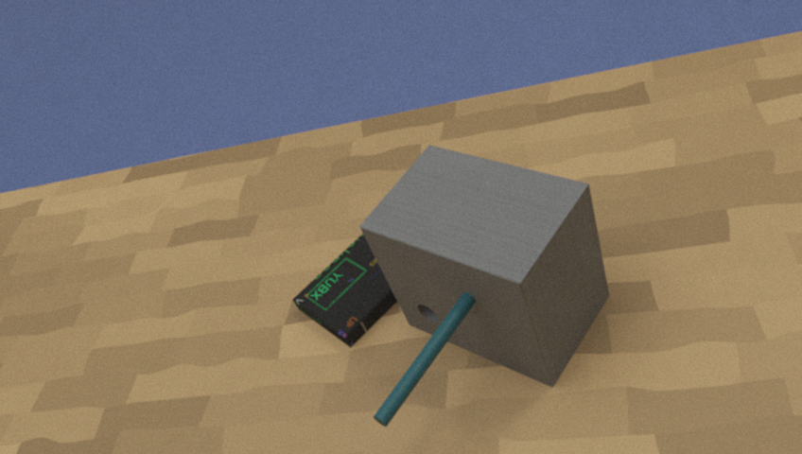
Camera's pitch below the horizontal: 43 degrees
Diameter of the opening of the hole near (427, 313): 12 mm
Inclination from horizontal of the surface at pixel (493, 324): 90 degrees
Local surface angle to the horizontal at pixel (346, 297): 0 degrees
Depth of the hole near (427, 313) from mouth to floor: 4 mm
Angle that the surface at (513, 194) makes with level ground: 0 degrees
